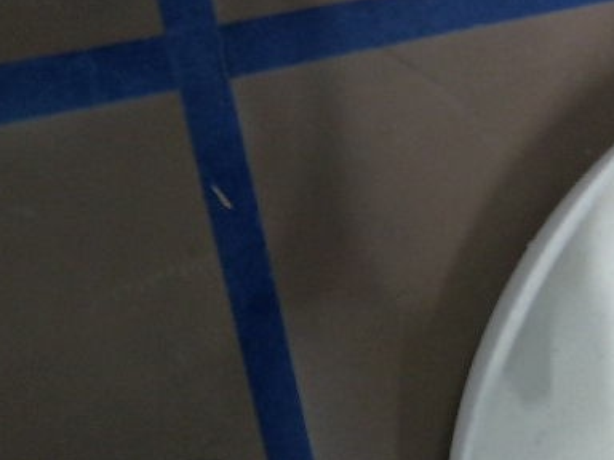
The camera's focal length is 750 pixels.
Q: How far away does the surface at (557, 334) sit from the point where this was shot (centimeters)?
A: 17.7
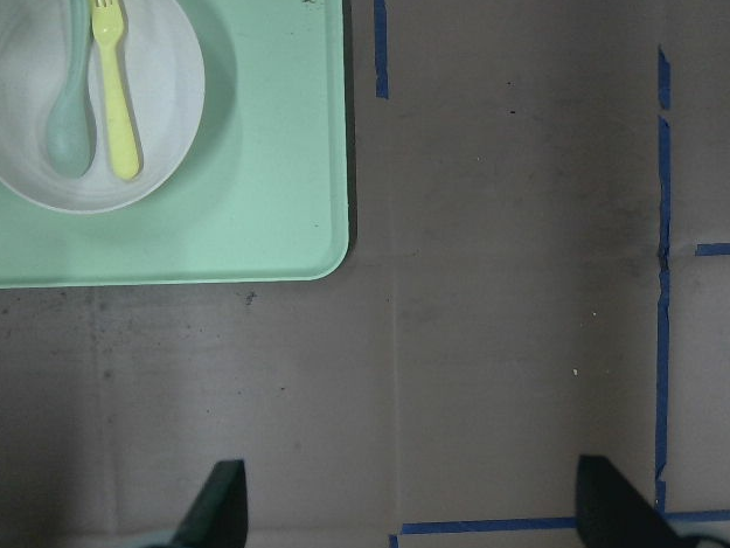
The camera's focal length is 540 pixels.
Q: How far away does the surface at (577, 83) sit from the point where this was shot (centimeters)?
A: 45.0
